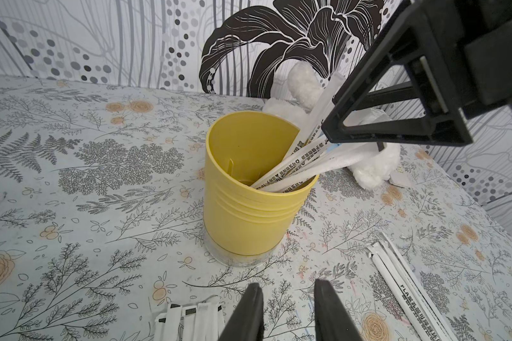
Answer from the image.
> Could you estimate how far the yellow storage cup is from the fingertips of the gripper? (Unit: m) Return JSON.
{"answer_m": 0.107}
